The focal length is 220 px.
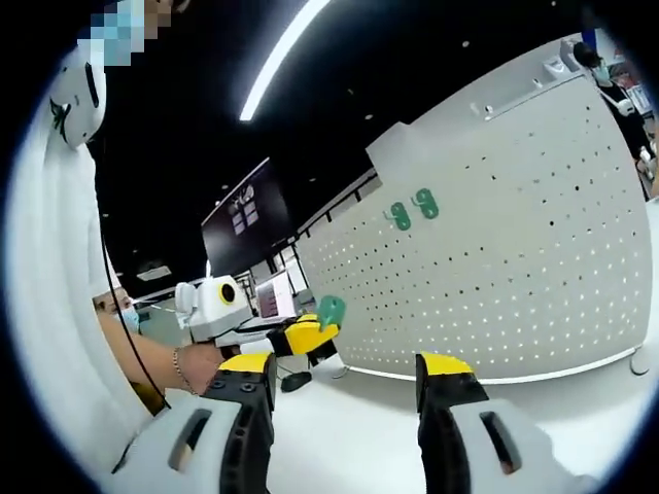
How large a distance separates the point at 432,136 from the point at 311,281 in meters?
2.732

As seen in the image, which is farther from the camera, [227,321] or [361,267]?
[361,267]

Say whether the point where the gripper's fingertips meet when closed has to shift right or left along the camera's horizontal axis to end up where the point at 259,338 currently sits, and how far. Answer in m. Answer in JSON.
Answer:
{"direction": "left", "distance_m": 0.090}

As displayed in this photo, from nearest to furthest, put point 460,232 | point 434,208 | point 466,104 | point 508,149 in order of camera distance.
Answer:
point 508,149
point 460,232
point 434,208
point 466,104

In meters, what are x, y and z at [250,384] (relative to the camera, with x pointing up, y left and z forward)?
(-0.053, 0.037, 0.071)

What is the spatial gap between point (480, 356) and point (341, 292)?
0.321 meters

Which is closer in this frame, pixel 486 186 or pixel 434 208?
pixel 486 186

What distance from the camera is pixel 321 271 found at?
0.524m

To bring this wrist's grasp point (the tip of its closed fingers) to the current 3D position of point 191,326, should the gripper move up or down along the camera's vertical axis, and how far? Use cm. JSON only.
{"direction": "down", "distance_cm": 3.1}

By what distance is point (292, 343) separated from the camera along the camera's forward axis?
7.35 inches

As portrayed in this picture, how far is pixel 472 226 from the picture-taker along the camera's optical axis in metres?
0.247

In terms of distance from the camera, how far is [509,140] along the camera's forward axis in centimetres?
17.6

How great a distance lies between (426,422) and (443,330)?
29.0cm

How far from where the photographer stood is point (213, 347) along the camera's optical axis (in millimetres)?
195

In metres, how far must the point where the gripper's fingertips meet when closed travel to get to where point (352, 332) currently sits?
0.390

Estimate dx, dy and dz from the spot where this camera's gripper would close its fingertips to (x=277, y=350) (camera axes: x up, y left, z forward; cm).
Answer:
(-3.8, 7.3, 5.9)

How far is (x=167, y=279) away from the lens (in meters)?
4.406

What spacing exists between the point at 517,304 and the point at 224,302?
366 mm

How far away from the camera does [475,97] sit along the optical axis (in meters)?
1.766

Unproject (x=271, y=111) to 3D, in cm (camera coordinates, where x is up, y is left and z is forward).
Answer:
(163.9, 82.1, 204.9)

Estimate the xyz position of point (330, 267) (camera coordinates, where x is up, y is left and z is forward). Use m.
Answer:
(-0.033, 0.027, 0.494)

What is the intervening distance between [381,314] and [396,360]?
112mm

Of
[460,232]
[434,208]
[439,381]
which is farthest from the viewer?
[434,208]

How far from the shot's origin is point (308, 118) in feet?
7.722

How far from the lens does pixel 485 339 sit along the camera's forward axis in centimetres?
25.7

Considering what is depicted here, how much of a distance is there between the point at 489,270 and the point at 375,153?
309.8cm

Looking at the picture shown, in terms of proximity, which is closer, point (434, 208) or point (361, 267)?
point (434, 208)
